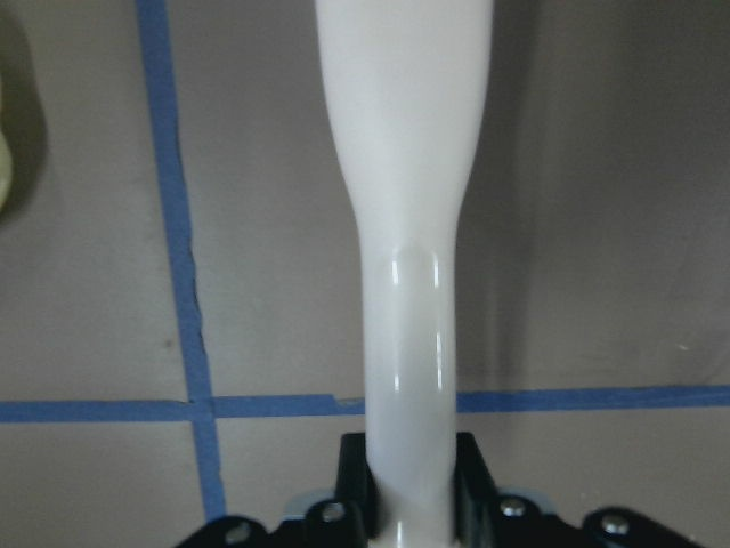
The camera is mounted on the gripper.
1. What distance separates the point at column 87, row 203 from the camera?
19.2 cm
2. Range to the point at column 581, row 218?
19.4 cm
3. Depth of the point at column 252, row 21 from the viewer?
17.4 cm
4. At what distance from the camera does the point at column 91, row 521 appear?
23.3 cm
